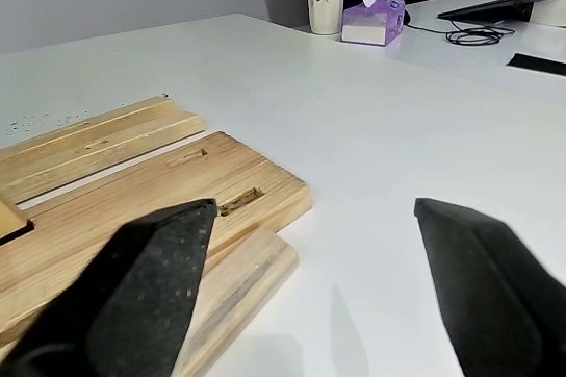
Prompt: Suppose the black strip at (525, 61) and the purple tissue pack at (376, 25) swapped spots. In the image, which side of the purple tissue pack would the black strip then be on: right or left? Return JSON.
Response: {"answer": "left"}

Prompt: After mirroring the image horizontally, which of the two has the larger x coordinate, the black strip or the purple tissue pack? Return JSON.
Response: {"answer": "the purple tissue pack"}

